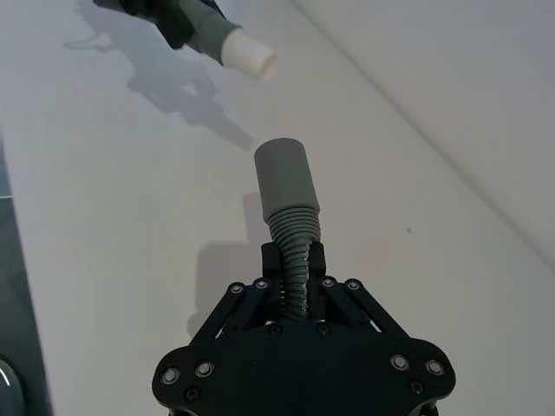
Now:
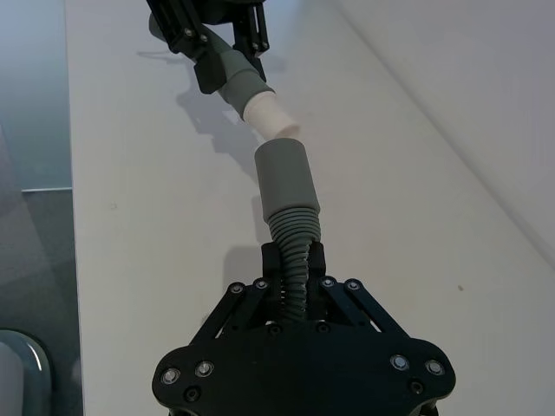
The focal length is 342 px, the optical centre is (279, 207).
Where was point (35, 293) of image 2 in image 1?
out of view
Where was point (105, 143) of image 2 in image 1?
[44, 133]
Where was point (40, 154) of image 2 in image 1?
out of view
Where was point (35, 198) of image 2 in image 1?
out of view
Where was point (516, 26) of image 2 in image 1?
out of view
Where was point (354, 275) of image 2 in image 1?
hidden
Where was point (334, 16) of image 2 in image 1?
out of view
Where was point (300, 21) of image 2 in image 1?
out of view
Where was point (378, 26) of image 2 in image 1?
out of view
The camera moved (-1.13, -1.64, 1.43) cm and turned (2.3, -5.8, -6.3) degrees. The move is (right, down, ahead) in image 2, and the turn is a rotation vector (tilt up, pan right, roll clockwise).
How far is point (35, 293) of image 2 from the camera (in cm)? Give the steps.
Same point in image 1: out of view, so can't triangulate
Estimated depth ≈ 106.0 cm
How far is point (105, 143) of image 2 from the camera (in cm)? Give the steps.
Same point in image 1: (44, 133)
Lens distortion: small
With the camera's turn undone = (44, 133) rotated by (-2.3, 5.8, 6.3) degrees = (101, 129)
Disparity in y = 129 - 143 = -14 px
Pixels from centre = 129 - 207 = -78 px
Depth = (focal length · move down - pixels from centre · move ahead) / disparity = (342 · (-1.64) - (-78) · 1.43) / (-14) = (-560.88 - (-111.54)) / (-14) = -449.34 / (-14) = 32.1 cm
